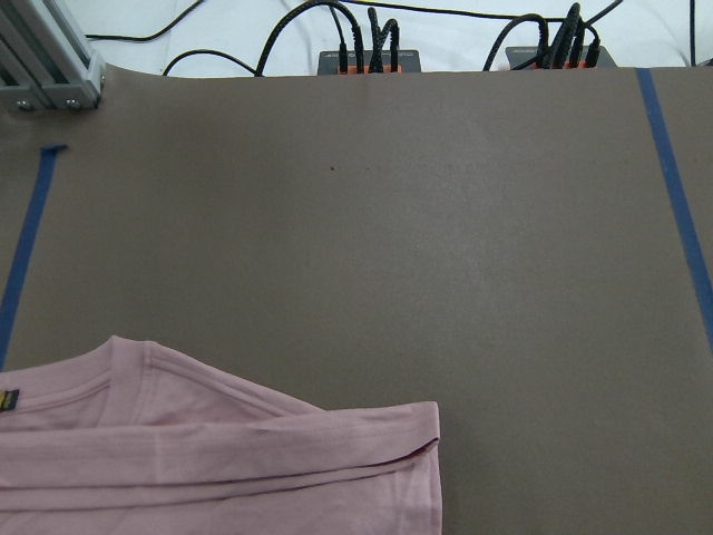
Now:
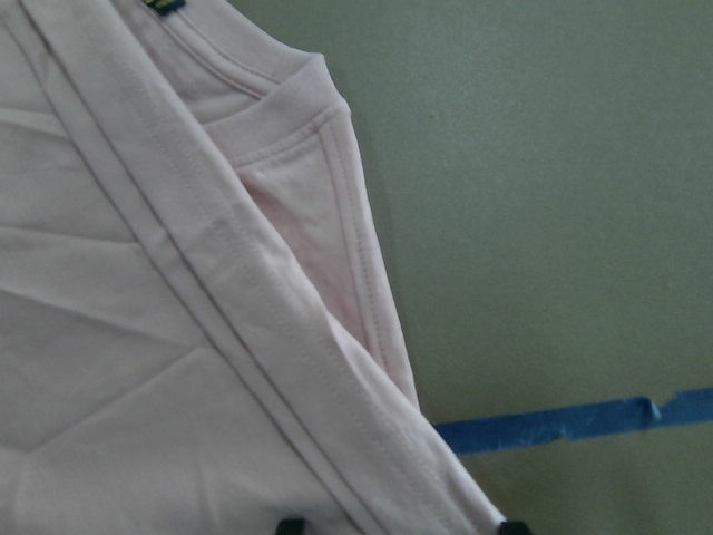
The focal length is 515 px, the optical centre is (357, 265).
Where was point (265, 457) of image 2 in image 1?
out of view
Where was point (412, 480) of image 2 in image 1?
out of view
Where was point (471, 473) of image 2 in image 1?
out of view
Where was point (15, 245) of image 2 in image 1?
out of view
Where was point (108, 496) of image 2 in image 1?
out of view
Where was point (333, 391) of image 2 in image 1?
out of view
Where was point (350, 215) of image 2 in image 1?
out of view
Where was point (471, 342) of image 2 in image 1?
out of view
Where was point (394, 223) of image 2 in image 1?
out of view
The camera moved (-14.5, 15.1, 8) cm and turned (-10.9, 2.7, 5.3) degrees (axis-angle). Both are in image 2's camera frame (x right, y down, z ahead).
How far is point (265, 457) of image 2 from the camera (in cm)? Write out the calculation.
Same point in image 1: out of view, so can't triangulate
Depth by eye: about 15.6 cm
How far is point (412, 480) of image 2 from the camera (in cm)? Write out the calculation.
Same point in image 1: out of view, so can't triangulate
Depth by eye: about 14.8 cm
